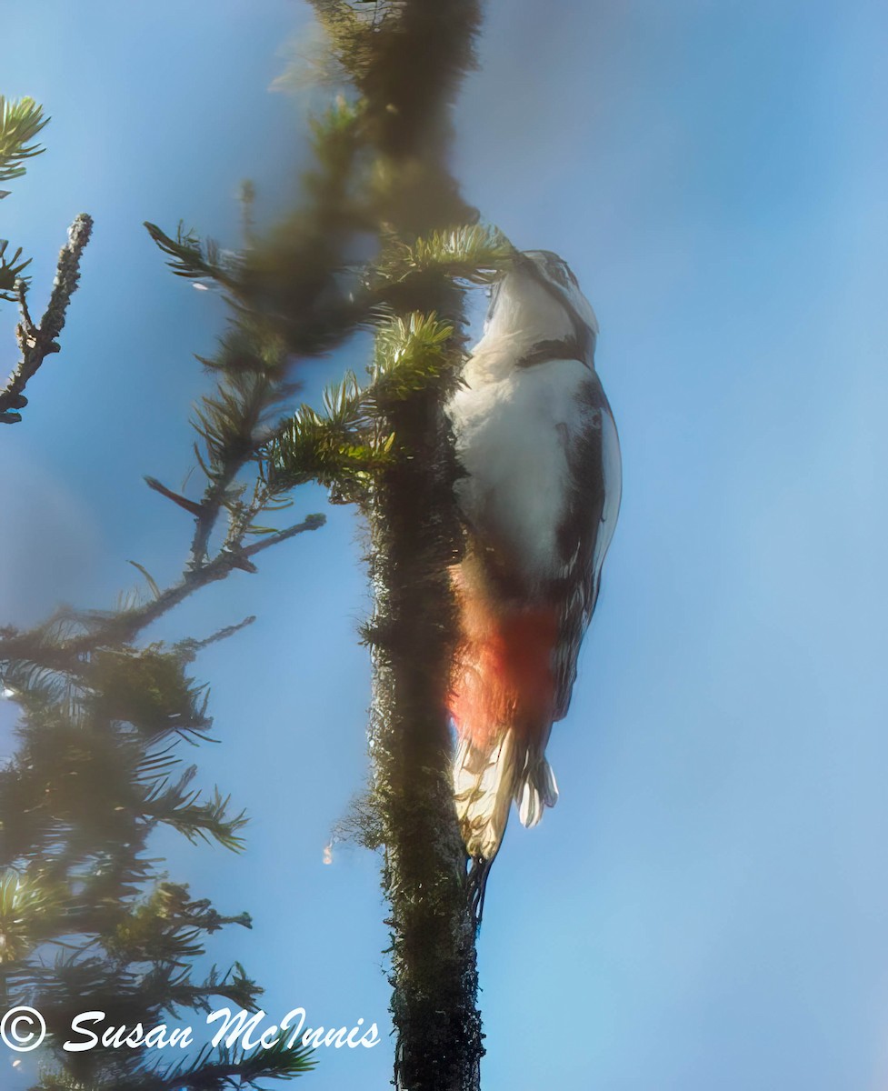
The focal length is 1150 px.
Give me a length estimate for the bird. I need it in cm. Tell me briefly.
Somewhere around 22.0 cm.

What distance is the bird from the camera at? I need it in cm. Tell me briefly.
Close to 37.7 cm.

